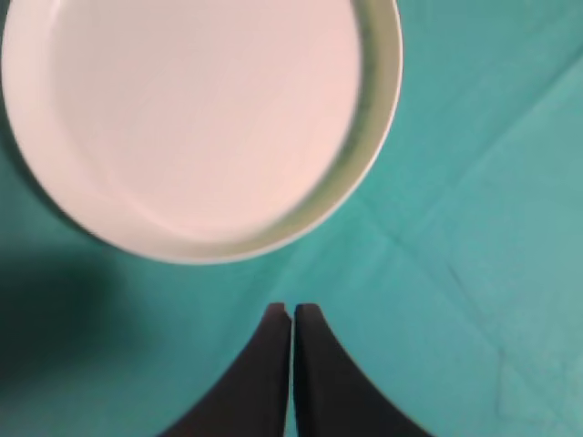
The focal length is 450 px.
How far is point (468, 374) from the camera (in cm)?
23.9
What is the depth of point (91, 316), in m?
0.231
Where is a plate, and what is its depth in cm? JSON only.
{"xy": [196, 119], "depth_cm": 23.2}
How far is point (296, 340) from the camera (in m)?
0.094
